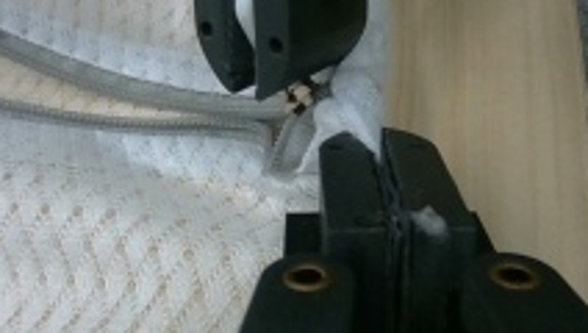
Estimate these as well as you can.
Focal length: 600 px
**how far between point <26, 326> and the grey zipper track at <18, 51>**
2.9 in

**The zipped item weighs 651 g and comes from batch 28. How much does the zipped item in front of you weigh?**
651 g

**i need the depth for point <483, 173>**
4.8 in

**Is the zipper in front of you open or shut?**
The zipper is open, with its two sides spread apart.

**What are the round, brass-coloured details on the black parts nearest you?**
They are metal-rimmed holes.

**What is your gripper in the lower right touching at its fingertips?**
White fabric

